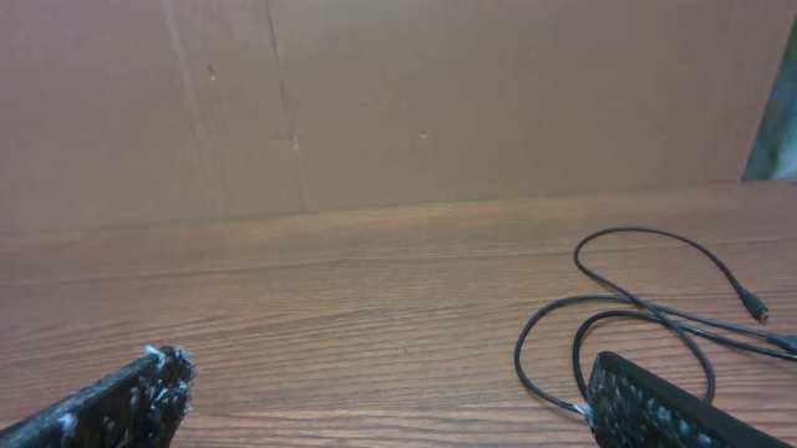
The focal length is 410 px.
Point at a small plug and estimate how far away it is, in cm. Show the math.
Pixel: (756, 309)
Edges: (742, 291), (766, 320)
Size in pixels = √((766 − 742)² + (320 − 291)²) = 38 px
Physical size ≈ 3.2 cm
Depth = focal length × physical size / size in pixels = 410 × 3.2 / 38 = 34.5 cm
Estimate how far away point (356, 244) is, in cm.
53.8
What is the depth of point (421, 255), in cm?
49.5
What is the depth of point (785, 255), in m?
0.42
